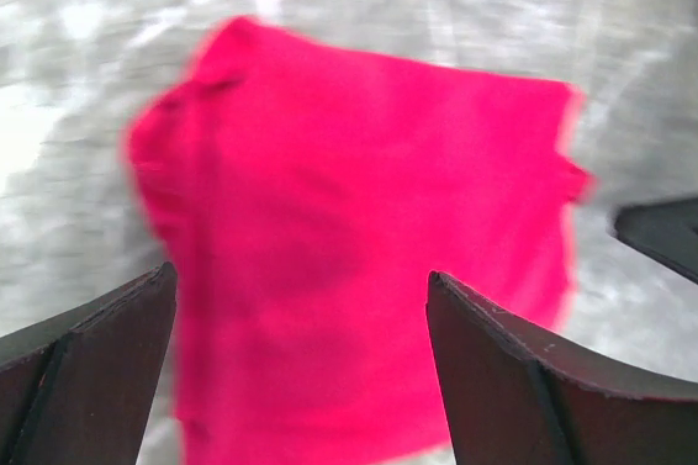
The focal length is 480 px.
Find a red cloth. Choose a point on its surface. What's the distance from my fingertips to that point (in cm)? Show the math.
Where the fingertips would meet: pixel (299, 280), depth: about 14.9 cm
Red cloth: pixel (311, 175), depth: about 22.1 cm
Ahead = object depth - fingertip depth = 22.1 - 14.9 = 7.2 cm
Right of the fingertips: about 0.3 cm
Down from the fingertips: about -3.9 cm
Straight-line distance = sqrt(ahead^2 + right^2 + down^2) = sqrt(7.2^2 + 0.3^2 + (-3.9)^2) = 8.2 cm
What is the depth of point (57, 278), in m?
0.20
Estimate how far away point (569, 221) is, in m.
0.35
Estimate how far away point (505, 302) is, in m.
0.28
